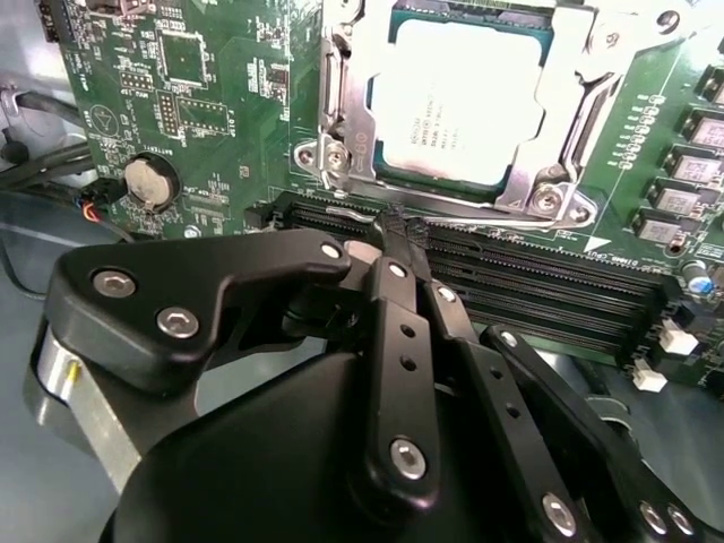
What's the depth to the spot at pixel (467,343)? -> Depth: 4.0 in.
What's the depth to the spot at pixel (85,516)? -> Depth: 4.8 in.
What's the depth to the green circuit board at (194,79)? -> Depth: 6.1 in.
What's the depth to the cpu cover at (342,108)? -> Depth: 5.5 in.
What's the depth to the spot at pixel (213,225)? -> Depth: 7.5 in.
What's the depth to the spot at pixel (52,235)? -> Depth: 8.4 in.
